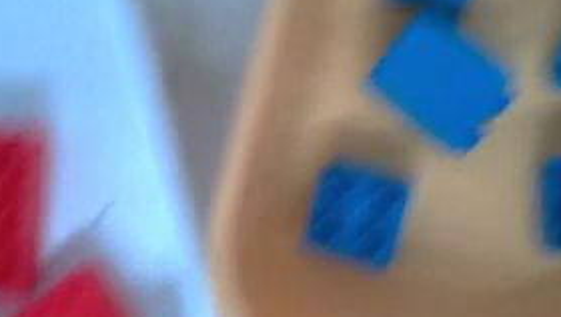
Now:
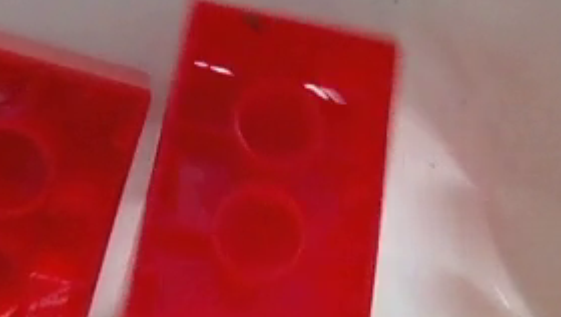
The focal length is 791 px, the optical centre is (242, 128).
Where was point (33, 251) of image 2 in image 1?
[17, 199]
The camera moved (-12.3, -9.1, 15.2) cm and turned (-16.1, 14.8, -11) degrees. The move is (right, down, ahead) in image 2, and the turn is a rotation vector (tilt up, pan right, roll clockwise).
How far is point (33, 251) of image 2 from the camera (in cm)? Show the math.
Same point in image 1: (17, 199)
Lens distortion: small
Without the rotation = (17, 199) rotated by (16.1, -14.8, 11) degrees = (-224, -103)
Parallax in y = -103 − 251 = -354 px
Pixels from centre = -103 − 128 = -231 px
Depth = (focal length × move down − pixels from centre × move ahead) / parallax = (791 × (-9.1) − (-231) × 15.2) / (-354) = (-7198.1 − (-3511.2)) / (-354) = -3686.9 / (-354) = 10.4 cm
